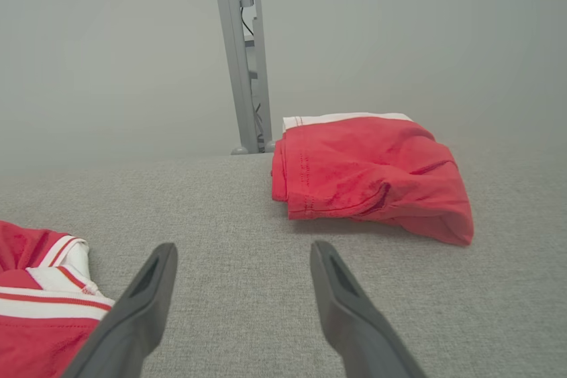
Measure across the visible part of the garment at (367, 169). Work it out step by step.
Real size ≈ 14.0 cm
Opposite edges: (273, 155), (464, 184)
Size in the image = √((464 - 273)² + (184 - 155)²) = 193 px
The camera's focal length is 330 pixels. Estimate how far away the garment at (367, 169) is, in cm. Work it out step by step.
Distance from the camera = focal length × real size / size in the image = 330 × 14.0 / 193 = 23.9 cm
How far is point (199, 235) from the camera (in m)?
0.27
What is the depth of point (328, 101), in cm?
62.8
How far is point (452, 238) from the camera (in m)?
0.23
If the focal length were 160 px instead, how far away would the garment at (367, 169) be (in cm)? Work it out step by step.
Distance from the camera = focal length × real size / size in the image = 160 × 14.0 / 193 = 11.6 cm
